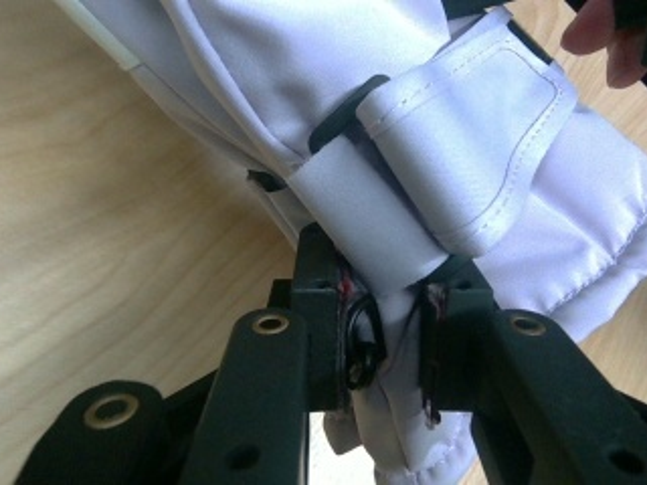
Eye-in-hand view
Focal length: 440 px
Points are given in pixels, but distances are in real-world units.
Query: Compute the norm of the vector from point (607, 344) to point (524, 51).
Result: 19.0 cm
Query: Compute the norm of the vector from point (352, 391) to point (87, 271).
Result: 10.6 cm
Query: Compute the norm of the vector from point (63, 328) to point (300, 85).
Result: 11.3 cm
Query: Distance of point (29, 83) from camera < 7 cm?
Result: No
Query: Camera distance of point (524, 51)?
Result: 9.4 cm
Query: What depth would a depth sensor at the camera report for point (300, 85)?
Result: 8.5 cm
Query: Work out how far point (63, 328) is from the camera's viewpoint.
Result: 14.2 cm
Query: Point (352, 391) closer than 20 cm to the lens?
Result: Yes
